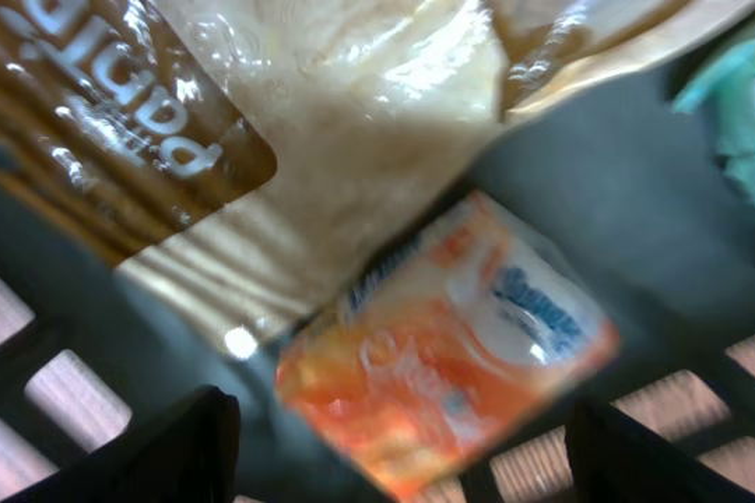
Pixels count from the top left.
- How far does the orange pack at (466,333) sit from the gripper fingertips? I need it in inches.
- 1.0 inches
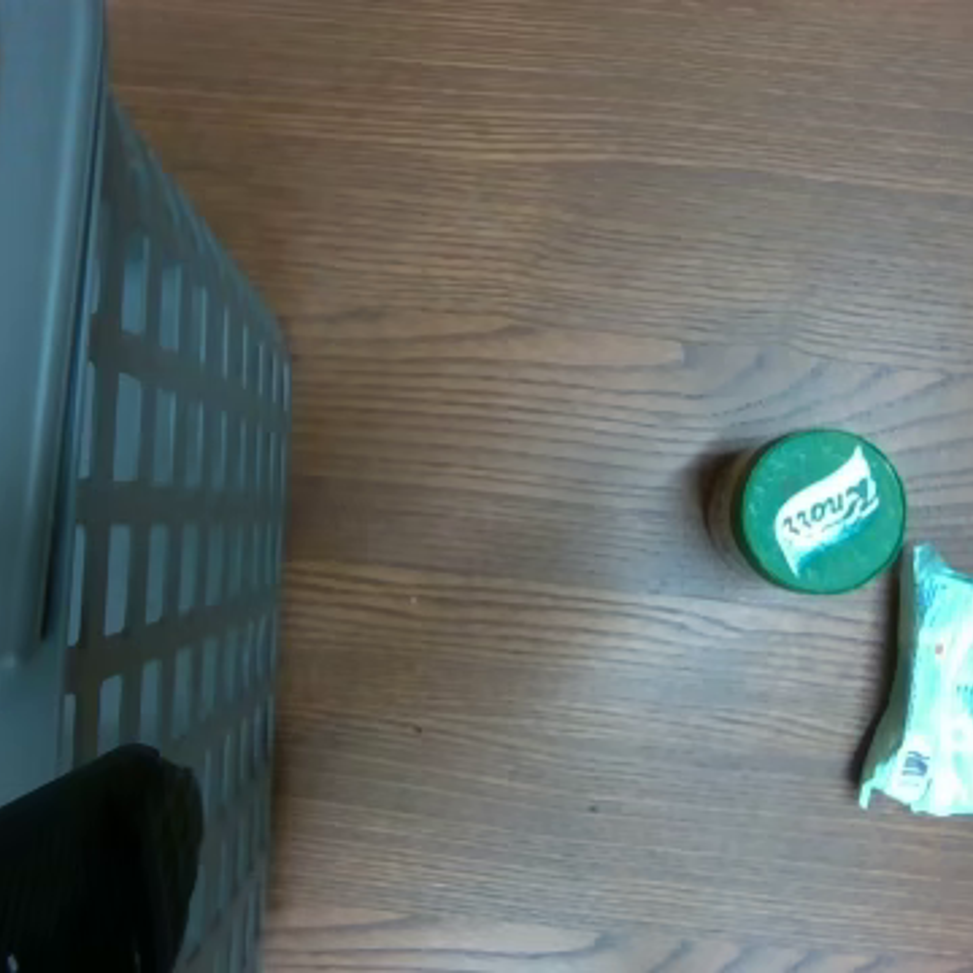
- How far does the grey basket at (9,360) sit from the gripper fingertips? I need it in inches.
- 4.9 inches
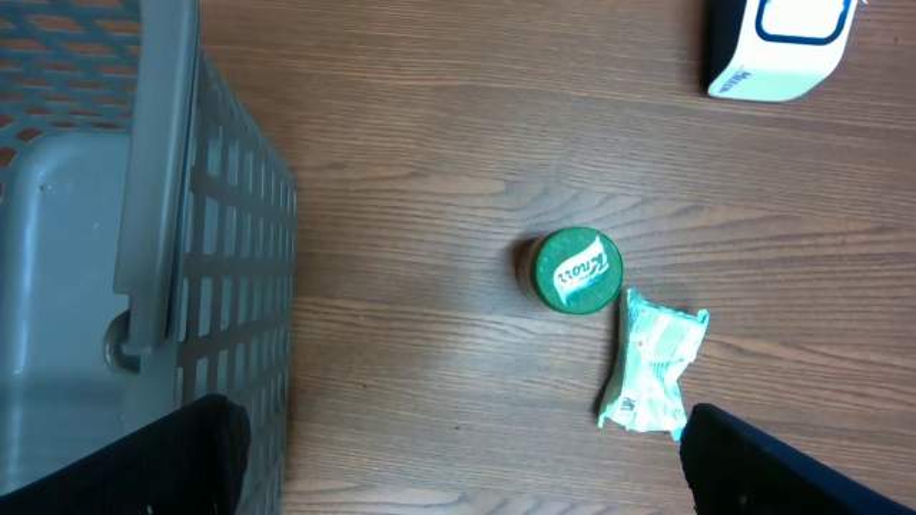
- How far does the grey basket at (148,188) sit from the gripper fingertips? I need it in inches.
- 5.0 inches
